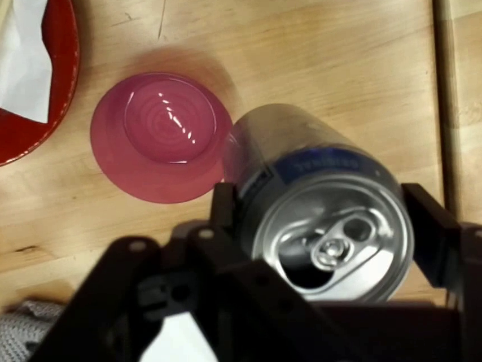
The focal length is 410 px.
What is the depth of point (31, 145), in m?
0.36
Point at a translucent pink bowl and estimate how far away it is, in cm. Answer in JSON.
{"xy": [146, 175], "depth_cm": 38.1}
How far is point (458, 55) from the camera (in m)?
0.36
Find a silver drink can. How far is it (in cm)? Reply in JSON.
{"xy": [332, 239], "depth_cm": 13.9}
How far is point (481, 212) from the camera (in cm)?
43.6
